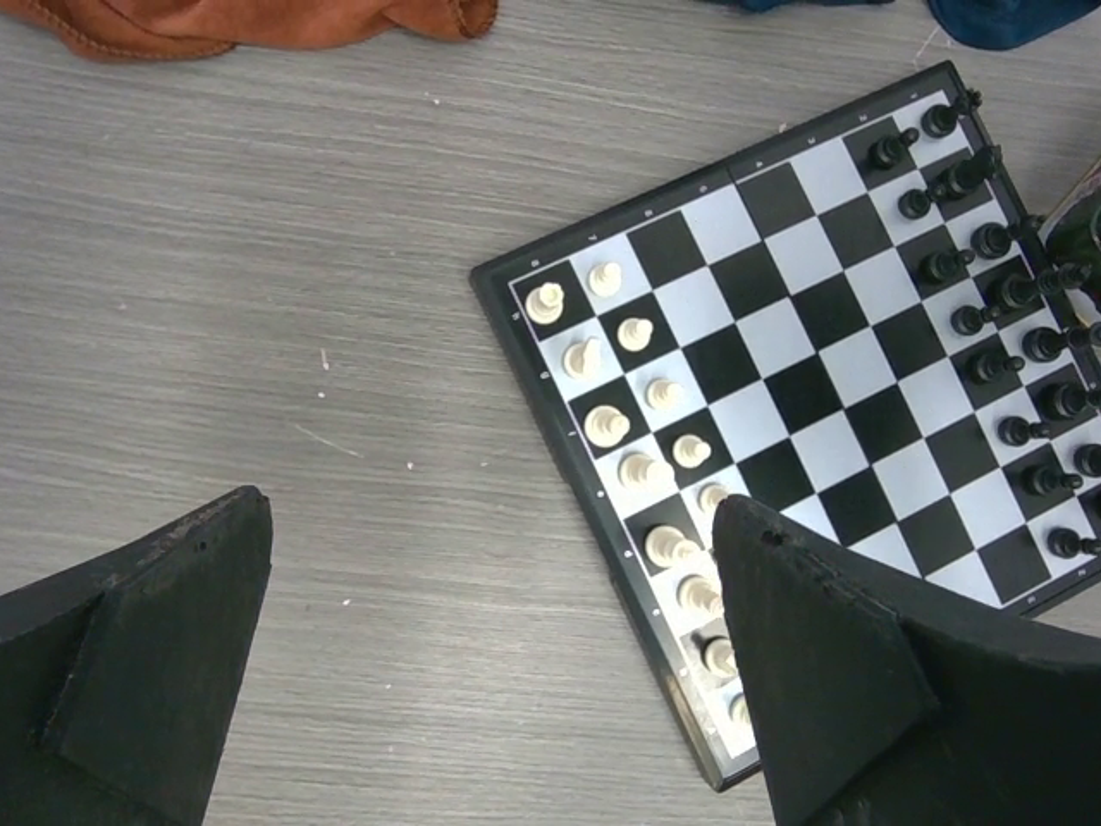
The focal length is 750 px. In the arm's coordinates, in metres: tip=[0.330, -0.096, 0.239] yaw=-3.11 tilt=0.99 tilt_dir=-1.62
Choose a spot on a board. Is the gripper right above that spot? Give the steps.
Board: at (809, 353)
Spot straight below the gripper: (444, 504)
Gap right in the picture ≈ 0.182 m
Gap up in the picture ≈ 0.075 m
Picture right, in the arm's axes = (cos(yaw), sin(yaw)) = (cos(-3.11), sin(-3.11)) = (-1.000, -0.032)
Picture up, in the arm's axes = (-sin(yaw), cos(yaw)) = (0.032, -1.000)
Move = gap right × picture right + gap up × picture up = 0.182 × (-1.000, -0.032) + 0.075 × (0.032, -1.000) = (-0.180, -0.081) m
Target = tip + move = (0.330, -0.096) + (-0.180, -0.081) = (0.150, -0.177) m
Distance to move = √((-0.180)² + (-0.081)²) = 0.197 m
Lined up (within 0.02 m)? 0.197 ≥ 0.02, so no
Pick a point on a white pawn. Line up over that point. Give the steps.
White pawn: at (546, 300)
Spot straight below the gripper: (444, 504)
Gap right in the picture ≈ 0.044 m
Gap up in the picture ≈ 0.093 m
Picture right, in the arm's axes = (cos(yaw), sin(yaw)) = (cos(-3.11), sin(-3.11)) = (-1.000, -0.032)
Picture up, in the arm's axes = (-sin(yaw), cos(yaw)) = (0.032, -1.000)
Move = gap right × picture right + gap up × picture up = 0.044 × (-1.000, -0.032) + 0.093 × (0.032, -1.000) = (-0.041, -0.094) m
Target = tip + move = (0.330, -0.096) + (-0.041, -0.094) = (0.289, -0.190) m
Distance to move = √((-0.041)² + (-0.094)²) = 0.103 m
Lined up to begin with (within 0.02 m)? 0.103 ≥ 0.02, so no
